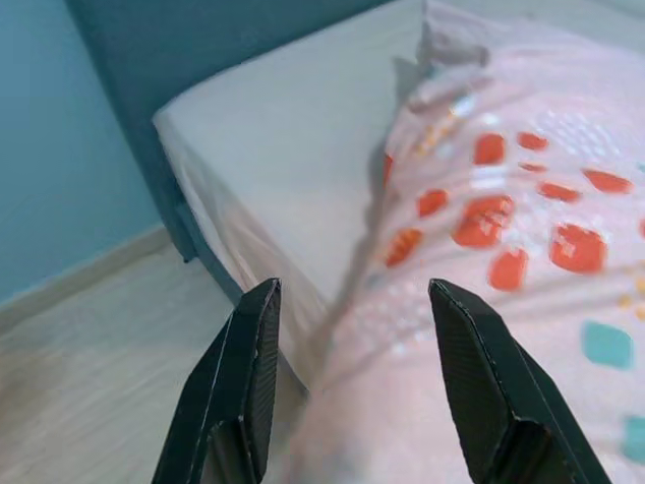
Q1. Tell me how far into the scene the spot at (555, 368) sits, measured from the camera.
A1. The camera is 219 millimeters from the spot at (555, 368).

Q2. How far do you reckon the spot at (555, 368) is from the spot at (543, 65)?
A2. Around 324 millimeters, point to point.

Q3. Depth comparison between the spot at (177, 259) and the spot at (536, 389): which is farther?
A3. My answer is the spot at (177, 259).

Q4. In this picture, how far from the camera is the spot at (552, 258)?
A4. About 252 millimeters from the camera.

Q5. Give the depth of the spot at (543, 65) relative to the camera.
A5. Somewhere near 407 millimeters.

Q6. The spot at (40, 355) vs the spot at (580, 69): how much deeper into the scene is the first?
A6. Just about 438 millimeters.

